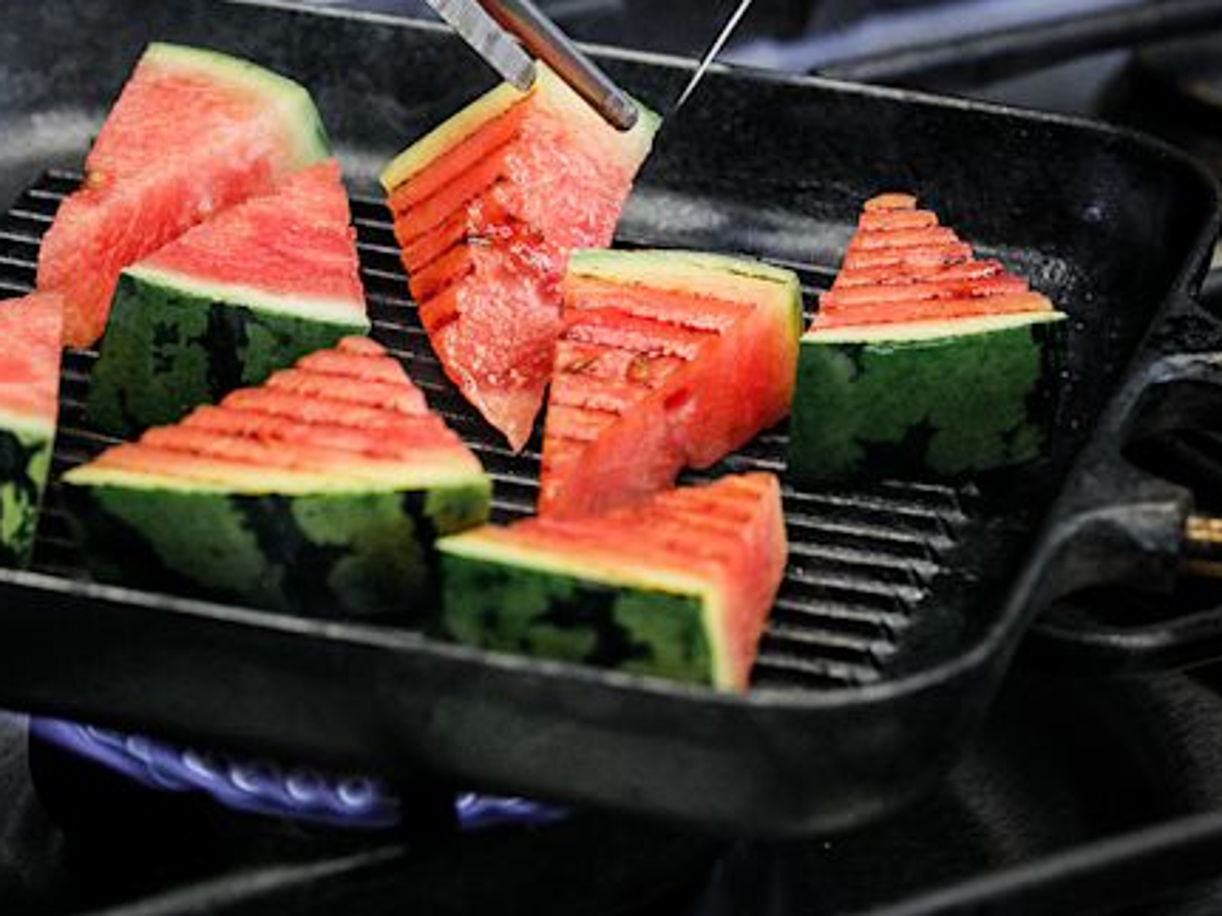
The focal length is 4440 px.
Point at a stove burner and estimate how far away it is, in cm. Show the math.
Location: (358, 815)
Endpoints: (35, 792), (687, 894)
Span in the image = √((687 − 35)² + (894 − 792)²) = 660 px
Real span ≈ 12.3 cm
Depth = focal length × real span ÷ span in the image = 4440 × 12.3 ÷ 660 = 82.7 cm
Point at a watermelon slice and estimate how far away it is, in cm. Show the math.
Location: (287, 492)
Endpoints: (72, 514), (486, 475)
Span in the image = √((486 − 72)² + (514 − 475)²) = 416 px
Real span ≈ 7.8 cm
Depth = focal length × real span ÷ span in the image = 4440 × 7.8 ÷ 416 = 83.2 cm
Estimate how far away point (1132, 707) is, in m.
0.91
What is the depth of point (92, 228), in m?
0.96
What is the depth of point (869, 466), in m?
0.89
